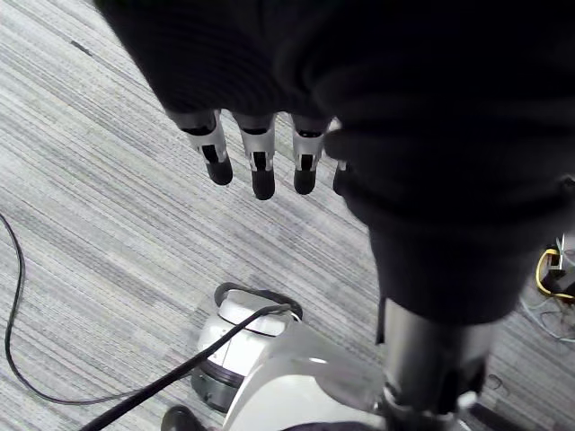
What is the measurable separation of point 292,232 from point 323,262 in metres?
0.098

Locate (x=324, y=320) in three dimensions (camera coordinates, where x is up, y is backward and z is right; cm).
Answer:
(-20.8, -59.8, 6.8)

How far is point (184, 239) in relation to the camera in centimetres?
58.6

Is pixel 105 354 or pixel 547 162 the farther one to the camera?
pixel 105 354

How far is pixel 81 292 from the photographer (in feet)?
1.835

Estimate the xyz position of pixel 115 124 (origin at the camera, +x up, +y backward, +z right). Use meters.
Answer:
(0.214, -0.585, -0.378)

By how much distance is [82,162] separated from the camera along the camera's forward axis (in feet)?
1.879

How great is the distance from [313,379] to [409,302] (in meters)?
0.125

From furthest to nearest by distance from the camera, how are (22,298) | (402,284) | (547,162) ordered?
(22,298) > (402,284) > (547,162)

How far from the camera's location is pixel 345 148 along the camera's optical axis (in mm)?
69

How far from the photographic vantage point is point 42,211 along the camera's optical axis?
0.558m

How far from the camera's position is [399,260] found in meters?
0.076

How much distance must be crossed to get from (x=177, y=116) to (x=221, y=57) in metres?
0.044

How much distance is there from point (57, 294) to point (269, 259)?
0.427 meters

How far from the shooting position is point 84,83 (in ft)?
1.909

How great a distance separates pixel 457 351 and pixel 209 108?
0.114 metres

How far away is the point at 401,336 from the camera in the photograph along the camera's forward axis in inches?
3.75

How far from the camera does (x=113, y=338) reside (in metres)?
0.557

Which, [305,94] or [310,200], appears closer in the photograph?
[305,94]

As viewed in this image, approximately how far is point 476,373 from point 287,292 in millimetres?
515

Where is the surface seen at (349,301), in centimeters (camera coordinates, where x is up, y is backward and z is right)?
(-16.9, -60.8, 12.5)

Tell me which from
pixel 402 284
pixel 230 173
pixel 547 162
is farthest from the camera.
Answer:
pixel 230 173

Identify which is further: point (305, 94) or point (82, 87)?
point (82, 87)
